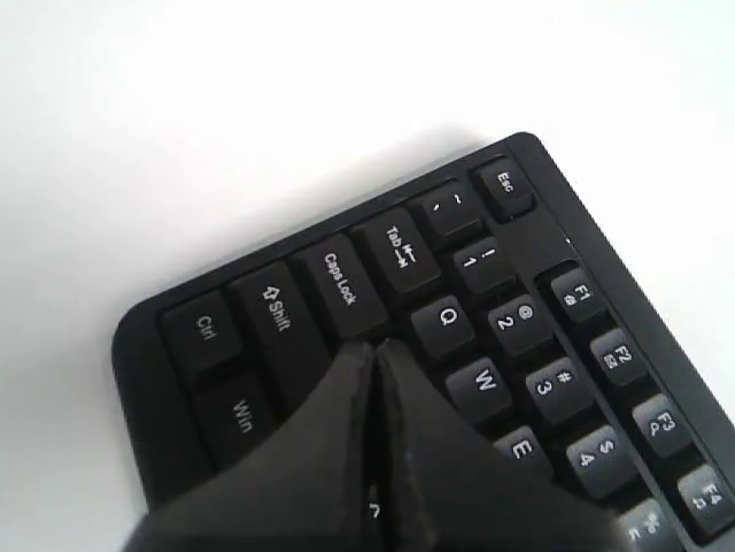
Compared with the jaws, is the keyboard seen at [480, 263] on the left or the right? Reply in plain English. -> Relative to the gripper, the keyboard is on the right.
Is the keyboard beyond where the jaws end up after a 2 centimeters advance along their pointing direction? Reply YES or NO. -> YES
